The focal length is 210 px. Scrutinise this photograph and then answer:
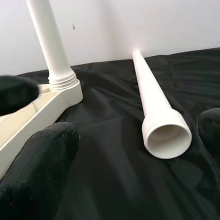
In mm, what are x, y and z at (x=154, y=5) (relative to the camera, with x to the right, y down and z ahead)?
(109, -257, 507)

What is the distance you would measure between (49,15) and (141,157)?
26.6 centimetres

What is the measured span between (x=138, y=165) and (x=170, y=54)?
39.6 cm

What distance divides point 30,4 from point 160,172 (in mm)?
302

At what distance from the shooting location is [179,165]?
0.692 ft

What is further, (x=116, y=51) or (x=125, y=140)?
(x=116, y=51)

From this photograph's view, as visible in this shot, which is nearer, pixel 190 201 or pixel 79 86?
pixel 190 201

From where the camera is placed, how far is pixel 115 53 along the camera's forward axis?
57.5 cm

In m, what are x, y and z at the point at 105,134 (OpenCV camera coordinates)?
(-0.006, 0.032, 0.285)

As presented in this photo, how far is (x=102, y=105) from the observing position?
0.370m

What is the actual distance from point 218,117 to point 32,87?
0.112 meters

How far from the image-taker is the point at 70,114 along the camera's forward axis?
1.202 ft

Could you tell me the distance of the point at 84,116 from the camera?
0.349 m

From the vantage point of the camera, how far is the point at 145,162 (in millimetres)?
224

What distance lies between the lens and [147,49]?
55.7 cm

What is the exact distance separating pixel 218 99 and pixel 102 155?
0.661ft

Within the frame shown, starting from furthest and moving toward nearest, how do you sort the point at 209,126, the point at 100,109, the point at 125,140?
the point at 100,109 > the point at 125,140 > the point at 209,126

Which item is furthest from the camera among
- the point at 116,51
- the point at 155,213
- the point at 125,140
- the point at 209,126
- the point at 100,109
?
the point at 116,51

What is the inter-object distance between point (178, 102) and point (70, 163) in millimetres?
269

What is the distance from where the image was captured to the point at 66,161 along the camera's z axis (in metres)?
0.085

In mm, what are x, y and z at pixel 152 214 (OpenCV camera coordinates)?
(35, 85, 173)

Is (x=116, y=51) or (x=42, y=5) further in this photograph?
(x=116, y=51)

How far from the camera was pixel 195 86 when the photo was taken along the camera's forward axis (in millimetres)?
369
